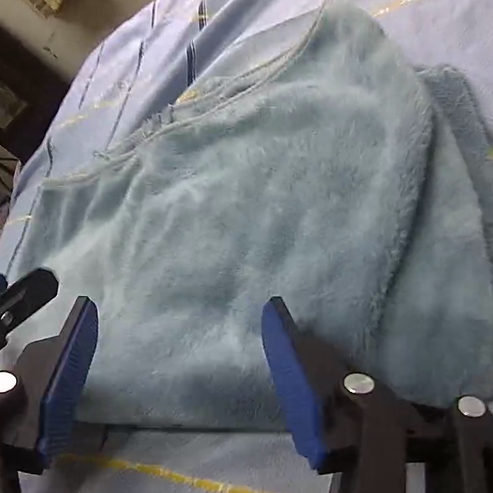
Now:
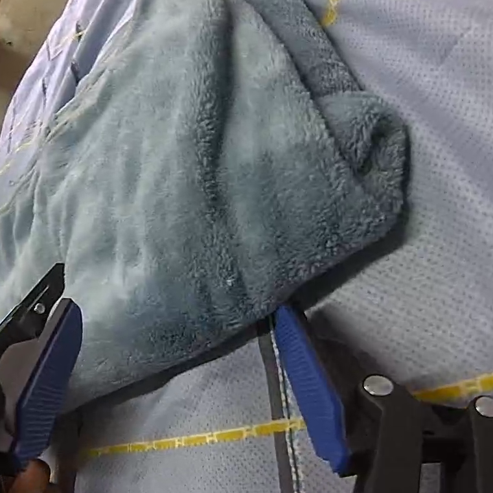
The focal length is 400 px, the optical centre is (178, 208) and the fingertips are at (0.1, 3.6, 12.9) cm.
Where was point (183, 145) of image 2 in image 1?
[370, 267]
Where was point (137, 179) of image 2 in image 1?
[286, 254]
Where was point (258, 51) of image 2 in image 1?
[460, 197]
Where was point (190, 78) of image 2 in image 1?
[391, 194]
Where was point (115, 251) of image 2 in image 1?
[231, 306]
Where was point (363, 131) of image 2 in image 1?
out of view
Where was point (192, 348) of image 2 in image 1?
[278, 420]
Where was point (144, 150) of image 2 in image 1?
[304, 230]
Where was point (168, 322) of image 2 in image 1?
[269, 395]
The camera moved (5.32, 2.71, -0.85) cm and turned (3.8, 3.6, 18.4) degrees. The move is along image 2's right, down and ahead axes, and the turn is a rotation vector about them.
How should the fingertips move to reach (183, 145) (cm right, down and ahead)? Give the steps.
In image 1: (370, 267)
Lens distortion: large, but it has little effect on this depth
Without the rotation = (370, 267) rotated by (-3.8, -3.6, -18.4) degrees = (354, 233)
Shift in x = 354 - 183 = 171 px
Pixels from centre = 354 - 178 = 176 px
Depth = (focal length · move right - pixels from centre · move ahead) / shift = (400 · 5.32 - 176 · (-0.85)) / 171 = (2128 - (-149.6)) / 171 = 2277.6 / 171 = 13.3 cm
Right of the camera = (x - centre x) · depth / focal length = (183 - 178) · 13.3 / 400 = 0.2 cm
Down from the camera = (y - centre y) · depth / focal length = (145 - 208) · 13.3 / 400 = -2.1 cm
Offset = (right, down, depth) - fingertips = (0.2, -2.1, 13.3) - (0.1, 3.6, 12.9) = (0.1, -5.7, 0.4) cm
Is that point where the fingertips would close? no
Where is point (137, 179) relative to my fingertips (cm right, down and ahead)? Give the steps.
In image 1: (286, 254)
Lens distortion: small
Without the rotation = (286, 254) rotated by (-3.8, -3.6, -18.4) degrees = (274, 247)
Shift in x = 274 - 137 = 137 px
Pixels from centre = 274 - 178 = 96 px
Depth = (focal length · move right - pixels from centre · move ahead) / shift = (400 · 5.32 - 96 · (-0.85)) / 137 = (2128 - (-81.6)) / 137 = 2209.6 / 137 = 16.1 cm
Right of the camera = (x - centre x) · depth / focal length = (137 - 178) · 16.1 / 400 = -1.7 cm
Down from the camera = (y - centre y) · depth / focal length = (179 - 208) · 16.1 / 400 = -1.2 cm
Offset = (right, down, depth) - fingertips = (-1.7, -1.2, 16.1) - (0.1, 3.6, 12.9) = (-1.8, -4.8, 3.2) cm
Is that point where the fingertips would close? no
